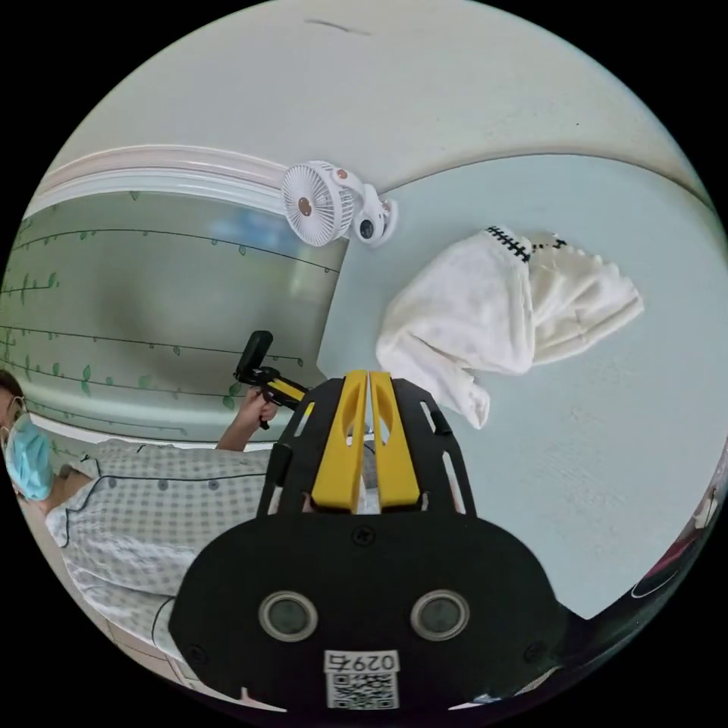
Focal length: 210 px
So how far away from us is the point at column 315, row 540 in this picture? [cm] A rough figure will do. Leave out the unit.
4
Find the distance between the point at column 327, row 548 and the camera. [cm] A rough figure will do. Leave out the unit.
4
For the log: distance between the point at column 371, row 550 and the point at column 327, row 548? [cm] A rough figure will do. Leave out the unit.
1
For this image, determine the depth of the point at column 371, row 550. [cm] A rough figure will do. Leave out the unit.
4
